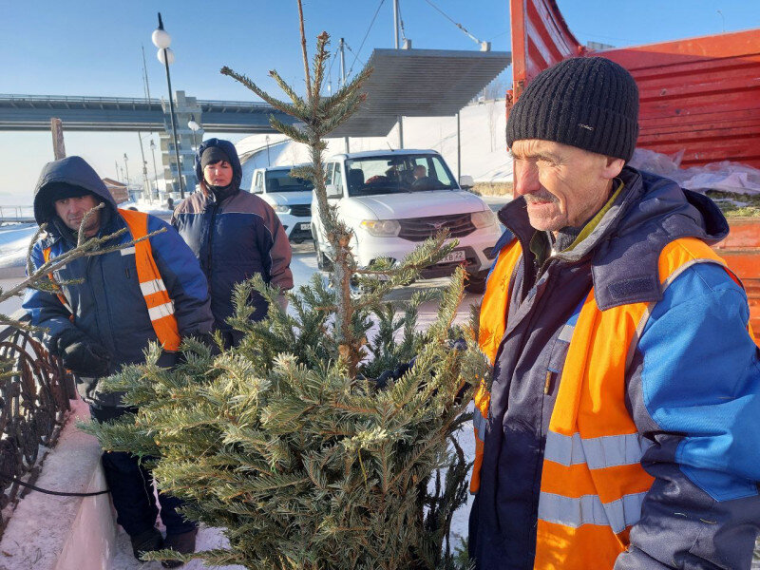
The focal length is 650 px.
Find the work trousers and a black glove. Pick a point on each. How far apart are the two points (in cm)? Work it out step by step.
Work trousers: at (137, 489), depth ≈ 256.6 cm
Black glove: at (83, 354), depth ≈ 234.6 cm
Gap in the image plane ≈ 57.0 cm
Depth gap = 256.6 − 234.6 = 22.0 cm
Straight-line distance = √(gap in the image plane² + depth gap²) = √(57.0² + 22.0²) = 61.1 cm
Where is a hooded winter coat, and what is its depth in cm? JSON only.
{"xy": [110, 279], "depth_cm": 243.6}
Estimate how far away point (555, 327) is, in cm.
150.0
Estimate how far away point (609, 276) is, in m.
1.39
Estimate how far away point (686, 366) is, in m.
1.28
